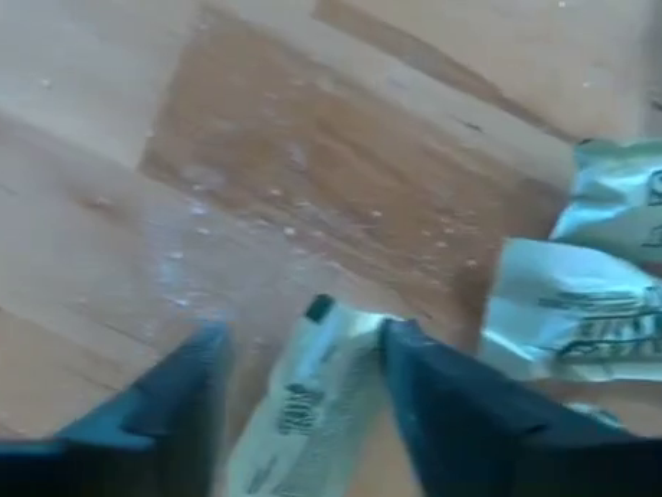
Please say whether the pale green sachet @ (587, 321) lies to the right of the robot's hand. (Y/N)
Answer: Y
